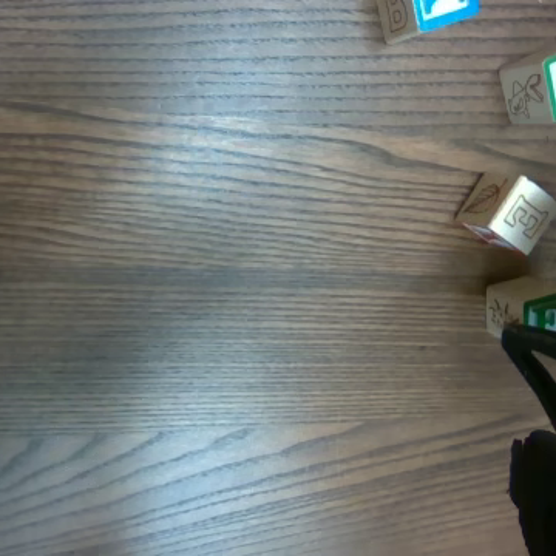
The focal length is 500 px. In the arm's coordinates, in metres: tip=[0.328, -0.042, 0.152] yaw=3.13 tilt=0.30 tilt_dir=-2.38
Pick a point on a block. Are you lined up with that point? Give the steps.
Block: at (510, 209)
Spot straight below the gripper: (176, 269)
Error right in the image ≈ 0.161 m
Error up in the image ≈ 0.030 m
Image right, in the arm's axes = (cos(yaw), sin(yaw)) = (cos(3.13), sin(3.13)) = (-1.000, 0.012)
Image up, in the arm's axes = (-sin(yaw), cos(yaw)) = (-0.012, -1.000)
Move = error right * image right + error up * image up = 0.161 * (-1.000, 0.012) + 0.030 * (-0.012, -1.000) = (-0.161, -0.028) m
Target = tip + move = (0.328, -0.042) + (-0.161, -0.028) = (0.167, -0.070) m
Length of the move = sqrt((-0.161)^2 + (-0.028)^2) = 0.163 m
Lined up (within 0.02 m)? 0.163 >= 0.02, so no
